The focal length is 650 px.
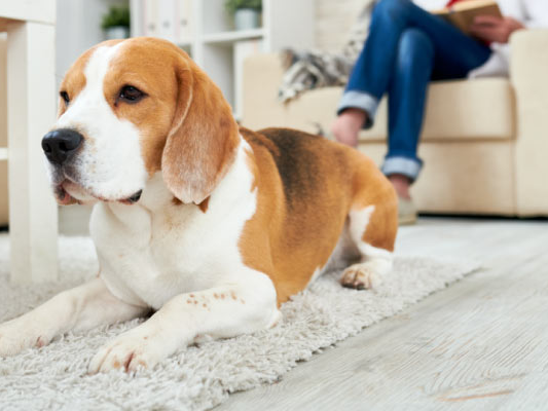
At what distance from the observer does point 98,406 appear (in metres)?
0.79

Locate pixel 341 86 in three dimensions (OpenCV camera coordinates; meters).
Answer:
(0.35, -0.61, 3.33)

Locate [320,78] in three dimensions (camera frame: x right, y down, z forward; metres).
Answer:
(0.24, -0.66, 3.35)

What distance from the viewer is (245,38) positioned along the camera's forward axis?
460 centimetres

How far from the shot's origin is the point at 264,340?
1063mm

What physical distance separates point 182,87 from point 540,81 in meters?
2.23

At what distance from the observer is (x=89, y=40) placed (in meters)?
4.86

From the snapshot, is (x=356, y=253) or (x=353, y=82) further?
(x=353, y=82)

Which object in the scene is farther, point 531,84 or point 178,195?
point 531,84

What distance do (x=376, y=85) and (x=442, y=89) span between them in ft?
1.25

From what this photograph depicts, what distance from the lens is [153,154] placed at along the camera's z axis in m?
1.06

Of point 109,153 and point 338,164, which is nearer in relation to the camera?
point 109,153

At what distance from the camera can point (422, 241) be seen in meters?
2.34

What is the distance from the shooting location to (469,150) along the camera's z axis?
118 inches

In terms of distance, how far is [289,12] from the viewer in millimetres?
4554

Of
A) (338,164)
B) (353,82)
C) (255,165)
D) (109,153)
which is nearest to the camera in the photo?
(109,153)

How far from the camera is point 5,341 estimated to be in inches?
39.8

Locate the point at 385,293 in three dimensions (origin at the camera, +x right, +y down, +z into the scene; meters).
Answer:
(0.25, 0.20, 1.45)

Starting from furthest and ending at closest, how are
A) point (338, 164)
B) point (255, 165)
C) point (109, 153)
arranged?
point (338, 164) → point (255, 165) → point (109, 153)

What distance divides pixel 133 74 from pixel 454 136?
2.23m

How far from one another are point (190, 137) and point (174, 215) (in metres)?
0.15

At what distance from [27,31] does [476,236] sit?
172 cm

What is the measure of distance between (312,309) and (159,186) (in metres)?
0.39
